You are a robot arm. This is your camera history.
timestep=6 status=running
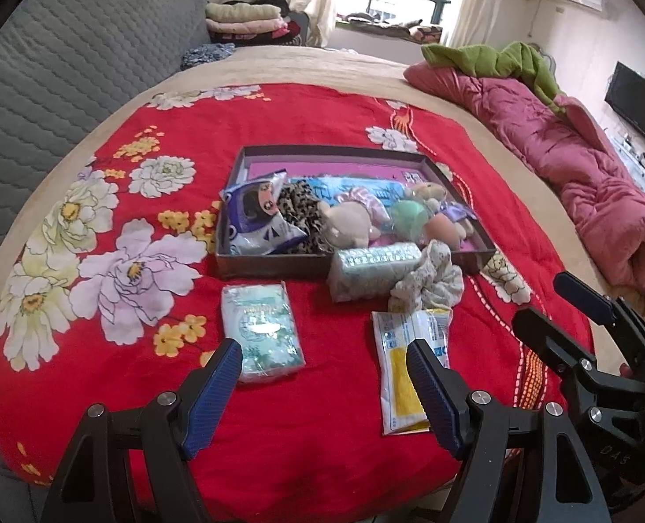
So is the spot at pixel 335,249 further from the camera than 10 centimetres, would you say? Yes.
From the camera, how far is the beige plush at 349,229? 24.2 centimetres.
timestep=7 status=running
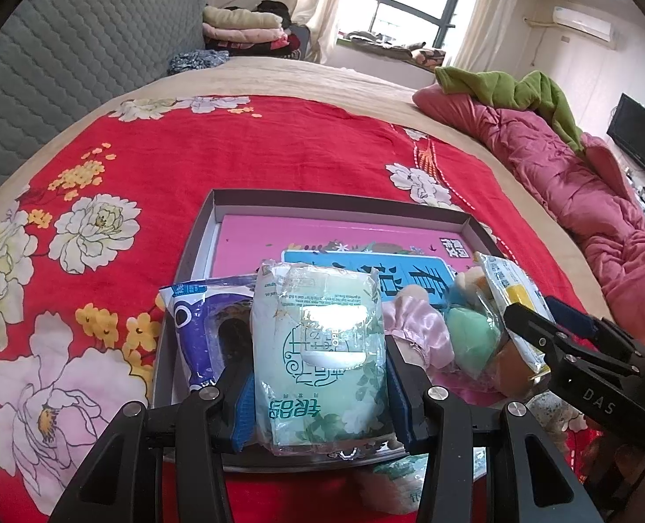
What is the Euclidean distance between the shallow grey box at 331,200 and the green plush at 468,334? 17.8 centimetres.
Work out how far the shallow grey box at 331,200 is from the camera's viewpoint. 26.8 centimetres.
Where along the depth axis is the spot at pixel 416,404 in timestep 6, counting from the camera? 18.0 centimetres.
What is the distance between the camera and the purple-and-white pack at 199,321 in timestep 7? 11.7 centimetres.
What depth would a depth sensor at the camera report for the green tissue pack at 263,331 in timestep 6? 19.5 centimetres.
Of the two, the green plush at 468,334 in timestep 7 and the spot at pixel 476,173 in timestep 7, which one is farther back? The spot at pixel 476,173 in timestep 7.
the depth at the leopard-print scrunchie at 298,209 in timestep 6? 29.8 centimetres.
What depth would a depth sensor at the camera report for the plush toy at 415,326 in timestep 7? 15.1 centimetres.
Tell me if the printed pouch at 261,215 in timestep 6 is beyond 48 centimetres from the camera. No.
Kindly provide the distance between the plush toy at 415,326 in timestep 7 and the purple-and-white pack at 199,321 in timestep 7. 11.8 centimetres.
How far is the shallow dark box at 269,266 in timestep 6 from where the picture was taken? 23.7 centimetres.
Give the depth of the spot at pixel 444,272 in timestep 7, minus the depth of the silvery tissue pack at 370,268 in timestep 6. 4.1 centimetres.
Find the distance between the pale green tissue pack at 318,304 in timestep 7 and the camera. 10.5 centimetres.
